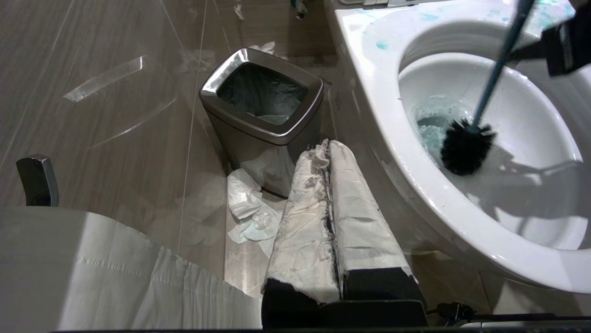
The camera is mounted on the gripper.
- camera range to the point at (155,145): 18 in
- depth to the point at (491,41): 21 in
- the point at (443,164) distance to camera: 23 in
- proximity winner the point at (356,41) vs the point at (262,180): the point at (356,41)
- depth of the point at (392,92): 18 in
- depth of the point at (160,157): 18 in
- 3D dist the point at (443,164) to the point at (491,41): 9 in
